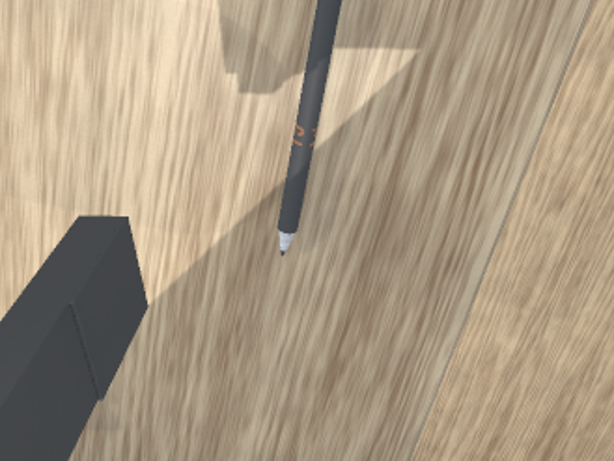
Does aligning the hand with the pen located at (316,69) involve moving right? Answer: No.
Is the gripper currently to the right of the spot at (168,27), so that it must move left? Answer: Yes.
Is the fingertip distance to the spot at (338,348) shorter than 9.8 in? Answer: Yes.
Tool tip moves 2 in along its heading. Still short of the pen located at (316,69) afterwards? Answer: Yes.
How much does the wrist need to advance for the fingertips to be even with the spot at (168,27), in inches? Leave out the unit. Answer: 3.8
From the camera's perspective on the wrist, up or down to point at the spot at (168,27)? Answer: up
